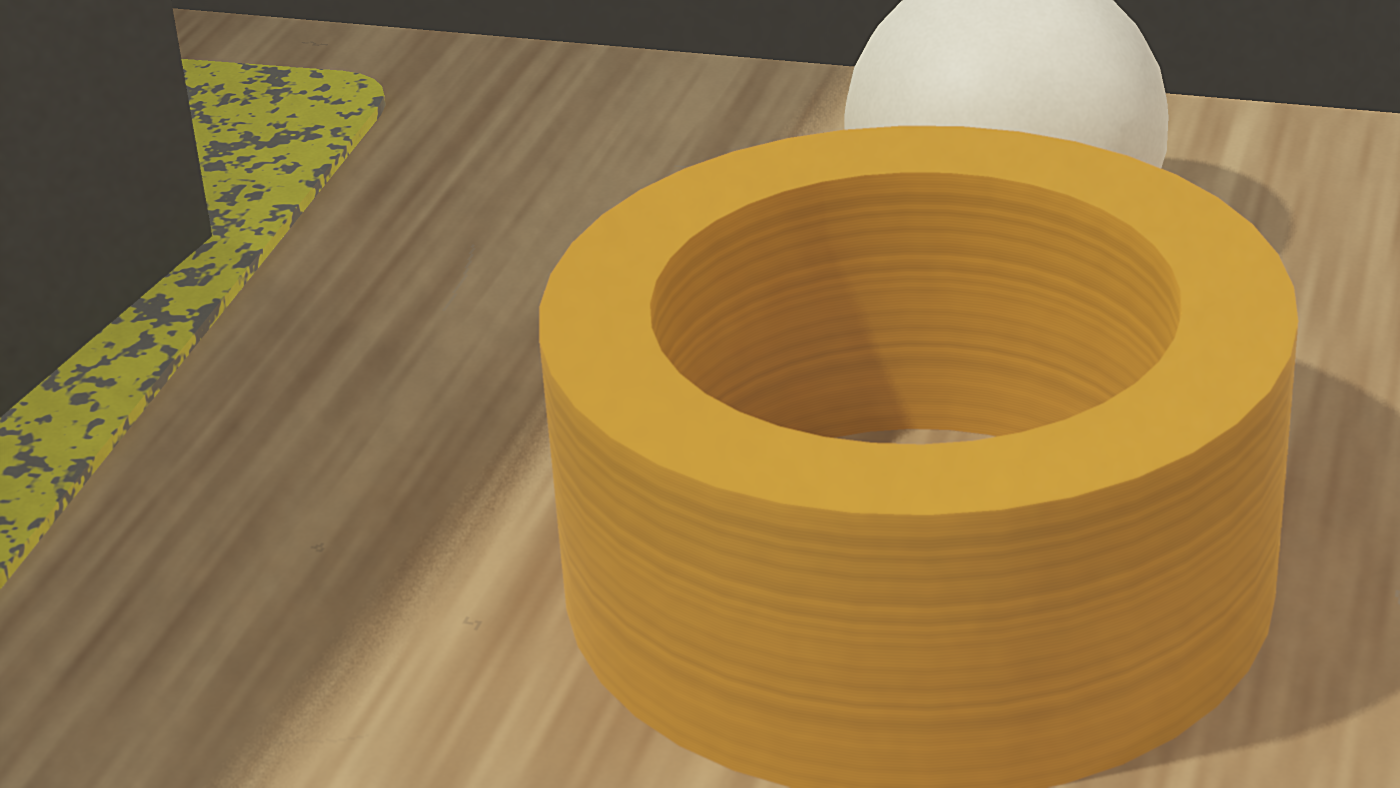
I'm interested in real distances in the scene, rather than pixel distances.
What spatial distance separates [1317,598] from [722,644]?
9.7 centimetres

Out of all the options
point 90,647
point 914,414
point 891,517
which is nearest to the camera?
point 891,517

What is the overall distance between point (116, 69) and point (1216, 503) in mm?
216

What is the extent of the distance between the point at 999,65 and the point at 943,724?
13.2cm

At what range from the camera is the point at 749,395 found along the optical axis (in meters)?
0.421

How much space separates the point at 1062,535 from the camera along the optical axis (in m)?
0.336

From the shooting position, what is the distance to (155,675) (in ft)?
1.280

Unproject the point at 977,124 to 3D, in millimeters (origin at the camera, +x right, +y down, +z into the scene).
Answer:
(46, -45, 436)

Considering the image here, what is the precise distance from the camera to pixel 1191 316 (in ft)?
1.209

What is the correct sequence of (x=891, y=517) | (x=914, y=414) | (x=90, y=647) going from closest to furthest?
(x=891, y=517) < (x=90, y=647) < (x=914, y=414)

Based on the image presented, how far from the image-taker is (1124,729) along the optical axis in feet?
1.177

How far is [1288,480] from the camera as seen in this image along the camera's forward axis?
417 mm

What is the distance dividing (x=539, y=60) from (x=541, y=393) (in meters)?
0.133

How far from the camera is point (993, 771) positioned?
35.5cm

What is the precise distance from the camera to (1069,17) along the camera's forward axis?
1.447 feet

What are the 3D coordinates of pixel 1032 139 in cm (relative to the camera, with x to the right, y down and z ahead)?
(5.3, -4.0, 41.6)

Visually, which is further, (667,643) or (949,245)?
(949,245)

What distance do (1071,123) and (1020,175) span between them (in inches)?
1.35

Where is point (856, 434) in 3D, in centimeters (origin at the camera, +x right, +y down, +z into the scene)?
(2.6, 0.7, 43.4)

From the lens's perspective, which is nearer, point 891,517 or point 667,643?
point 891,517

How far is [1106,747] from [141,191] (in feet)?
0.696

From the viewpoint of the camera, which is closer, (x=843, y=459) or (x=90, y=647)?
(x=843, y=459)

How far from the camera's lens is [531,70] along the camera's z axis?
55.8cm
